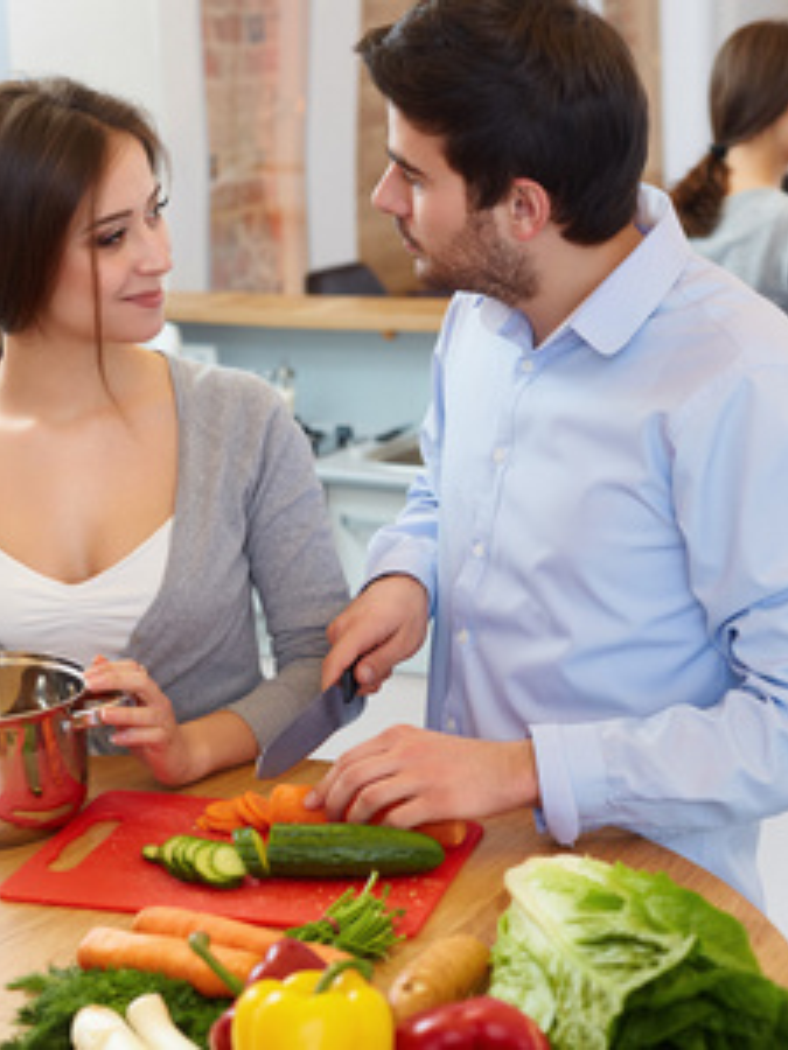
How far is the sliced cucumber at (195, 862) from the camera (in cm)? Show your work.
Opposite edges: (141, 851), (247, 869)
True span ≈ 10.5 cm
Span in pixels = sqrt((247 - 141)^2 + (869 - 851)^2) = 108 px
Focal length ≈ 1800 px
Depth = focal length * true span / span in pixels = 1800 * 10.5 / 108 = 175.0 cm
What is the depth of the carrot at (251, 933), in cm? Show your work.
Opposite edges: (134, 916), (347, 955)
True span ≈ 19.1 cm
Span in pixels = sqrt((347 - 134)^2 + (955 - 916)^2) = 217 px
Depth = focal length * true span / span in pixels = 1800 * 19.1 / 217 = 158.4 cm
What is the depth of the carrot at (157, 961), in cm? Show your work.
Opposite edges: (82, 938), (245, 975)
True span ≈ 14.3 cm
Span in pixels = sqrt((245 - 82)^2 + (975 - 938)^2) = 167 px
Depth = focal length * true span / span in pixels = 1800 * 14.3 / 167 = 154.1 cm
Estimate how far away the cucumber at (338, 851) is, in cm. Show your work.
Opposite edges: (237, 851), (445, 851)
True span ≈ 20.2 cm
Span in pixels = 445 - 237 = 208 px
Depth = focal length * true span / span in pixels = 1800 * 20.2 / 208 = 174.8 cm
